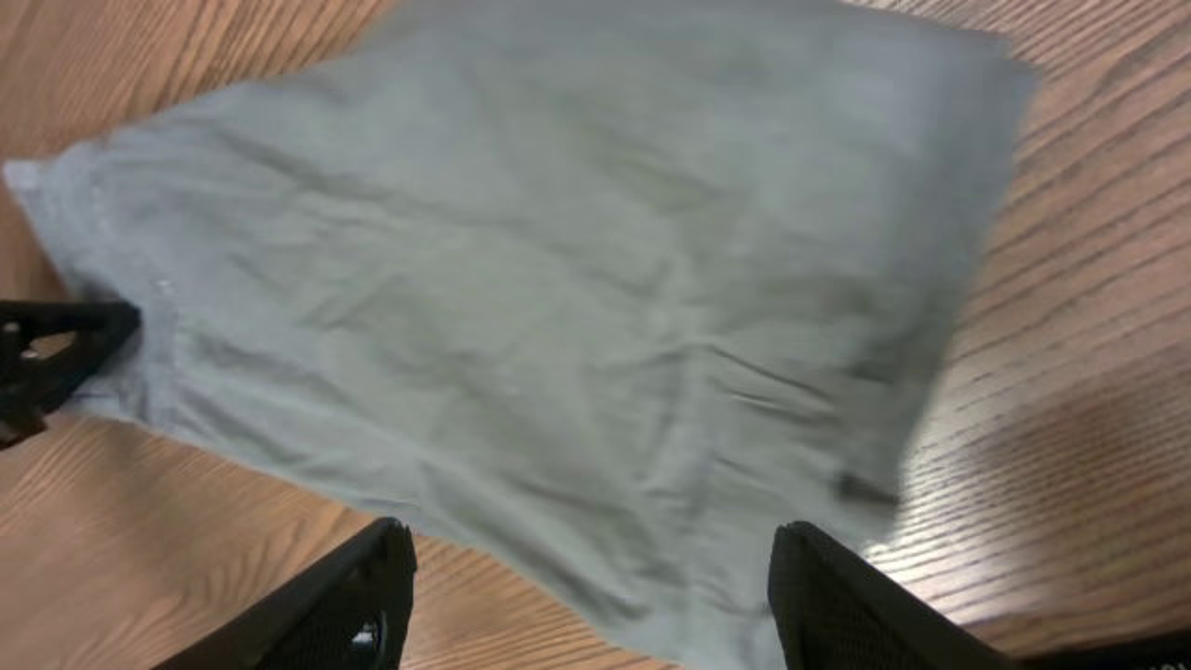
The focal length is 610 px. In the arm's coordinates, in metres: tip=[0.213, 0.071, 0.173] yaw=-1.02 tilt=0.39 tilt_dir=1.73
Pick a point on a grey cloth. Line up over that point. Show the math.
Grey cloth: at (540, 261)
Going straight down, the gripper lands at: (743, 301)
Error right in the picture: about -0.098 m
Error up in the picture: about 0.011 m
Picture right, in the arm's axes = (cos(yaw), sin(yaw)) = (cos(-1.02), sin(-1.02)) = (0.523, -0.852)
Picture up, in the arm's axes = (-sin(yaw), cos(yaw)) = (0.852, 0.523)
Move = error right * picture right + error up * picture up = -0.098 * (0.523, -0.852) + 0.011 * (0.852, 0.523) = (-0.042, 0.089) m
Goal = tip + move = (0.213, 0.071) + (-0.042, 0.089) = (0.171, 0.160) m
Distance to move = sqrt((-0.042)^2 + 0.089^2) = 0.098 m
Lined up before the move (within 0.02 m)? 0.098 >= 0.02, so no
